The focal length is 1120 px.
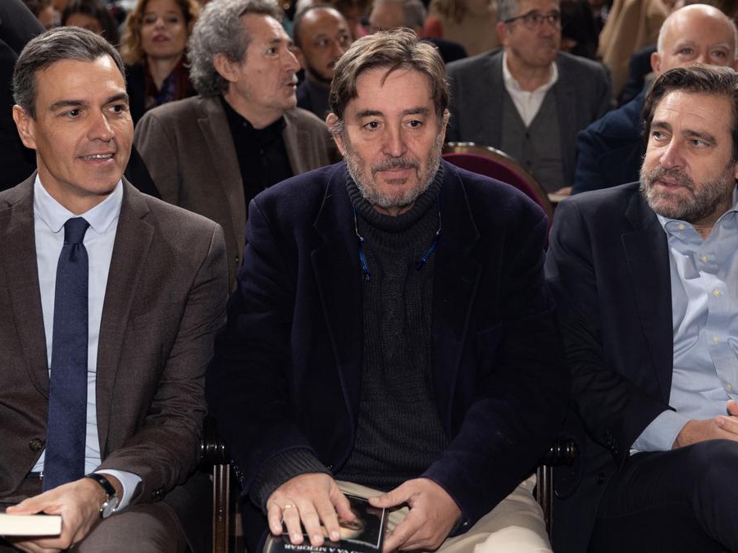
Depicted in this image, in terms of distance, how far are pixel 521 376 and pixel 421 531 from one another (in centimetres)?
48

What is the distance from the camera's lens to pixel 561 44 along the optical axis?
6.93m

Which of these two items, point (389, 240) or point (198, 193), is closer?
point (389, 240)

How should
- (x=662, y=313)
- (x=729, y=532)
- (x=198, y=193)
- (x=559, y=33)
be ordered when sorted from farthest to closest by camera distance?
(x=559, y=33)
(x=198, y=193)
(x=662, y=313)
(x=729, y=532)

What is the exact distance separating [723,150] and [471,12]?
15.5 ft

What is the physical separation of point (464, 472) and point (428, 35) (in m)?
5.37

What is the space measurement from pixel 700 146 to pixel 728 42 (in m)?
1.62

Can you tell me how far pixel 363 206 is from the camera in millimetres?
2692

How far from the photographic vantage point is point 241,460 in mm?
2500

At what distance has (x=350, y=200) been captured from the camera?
107 inches

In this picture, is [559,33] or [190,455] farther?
[559,33]

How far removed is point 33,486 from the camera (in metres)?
2.53

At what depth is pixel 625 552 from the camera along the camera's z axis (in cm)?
262

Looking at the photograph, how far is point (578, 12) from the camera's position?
23.0ft

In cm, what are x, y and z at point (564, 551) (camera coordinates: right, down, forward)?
(49, 70, 282)

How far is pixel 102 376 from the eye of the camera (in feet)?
8.34

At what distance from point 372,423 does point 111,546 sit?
0.67 meters

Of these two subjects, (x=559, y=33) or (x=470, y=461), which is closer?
(x=470, y=461)

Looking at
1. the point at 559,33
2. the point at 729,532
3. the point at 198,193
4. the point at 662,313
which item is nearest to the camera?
the point at 729,532

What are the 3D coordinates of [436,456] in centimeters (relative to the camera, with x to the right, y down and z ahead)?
(16, 42, 261)

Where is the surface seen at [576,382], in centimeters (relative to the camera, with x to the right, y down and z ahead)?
(52, 26, 279)

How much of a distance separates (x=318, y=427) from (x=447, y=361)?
34cm

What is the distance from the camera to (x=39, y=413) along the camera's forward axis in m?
2.54
